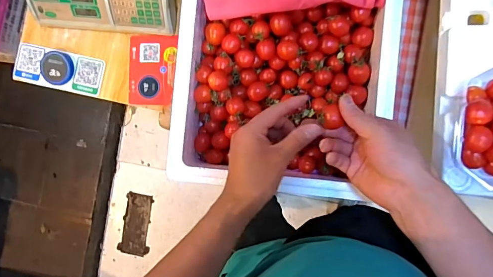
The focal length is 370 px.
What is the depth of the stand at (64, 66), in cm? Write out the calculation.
Endpoints: (15, 59), (103, 79)
True size ≈ 21.4 cm
Size in pixels = √((103 − 15)² + (79 − 59)²) = 90 px
Distance from the camera = focal length × true size ÷ size in pixels = 370 × 21.4 ÷ 90 = 88.0 cm
